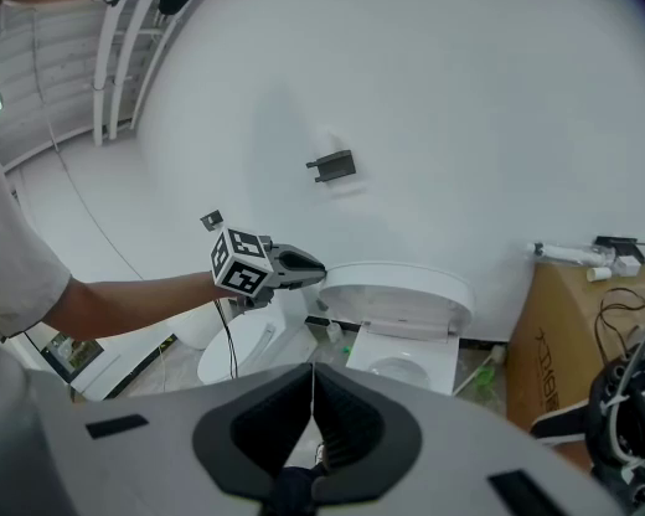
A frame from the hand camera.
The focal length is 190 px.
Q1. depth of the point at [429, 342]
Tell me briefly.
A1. Around 54.6 cm.

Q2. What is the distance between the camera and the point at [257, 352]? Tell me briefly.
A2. That's 83.3 cm.

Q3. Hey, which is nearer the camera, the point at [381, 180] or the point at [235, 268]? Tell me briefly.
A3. Going with the point at [235, 268].

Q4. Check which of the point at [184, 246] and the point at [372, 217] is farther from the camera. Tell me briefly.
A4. The point at [184, 246] sits farther back.

